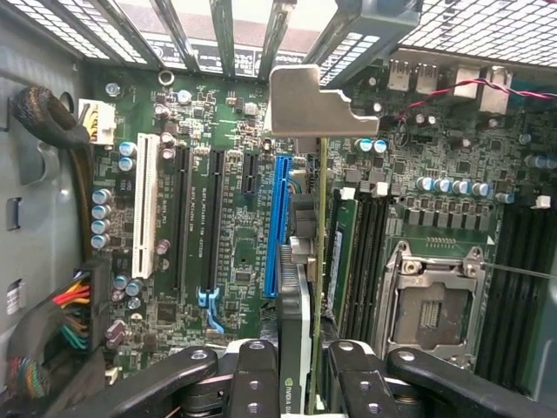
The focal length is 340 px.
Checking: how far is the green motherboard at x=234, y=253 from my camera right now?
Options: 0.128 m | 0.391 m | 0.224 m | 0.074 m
0.224 m
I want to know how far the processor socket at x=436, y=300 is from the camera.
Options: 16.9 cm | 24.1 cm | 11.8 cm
24.1 cm
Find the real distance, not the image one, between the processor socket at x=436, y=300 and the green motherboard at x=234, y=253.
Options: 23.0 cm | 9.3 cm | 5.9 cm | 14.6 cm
14.6 cm
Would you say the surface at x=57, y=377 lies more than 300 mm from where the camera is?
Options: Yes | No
No
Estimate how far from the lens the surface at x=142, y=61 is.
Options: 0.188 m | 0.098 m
0.188 m
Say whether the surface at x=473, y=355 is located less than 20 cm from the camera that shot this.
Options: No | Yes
No
